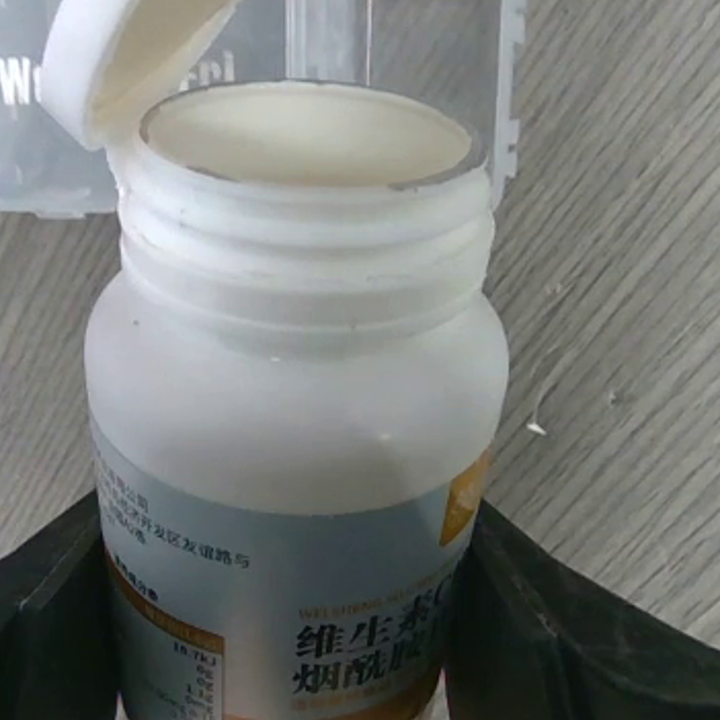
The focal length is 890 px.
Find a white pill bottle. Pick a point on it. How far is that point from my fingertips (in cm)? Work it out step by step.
Where the fingertips would meet: pixel (275, 503), depth ≈ 14.9 cm
White pill bottle: pixel (292, 341), depth ≈ 8.4 cm
Forward = object depth − fingertip depth = 8.4 − 14.9 = -6.5 cm
Right of the fingertips ≈ 0.3 cm
Down from the fingertips ≈ -2.3 cm
Distance = √(forward² + right² + down²) = √((-6.5)² + 0.3² + (-2.3)²) = 6.9 cm
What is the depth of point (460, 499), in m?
0.098
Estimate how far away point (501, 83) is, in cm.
13.7
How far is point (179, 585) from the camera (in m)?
0.098
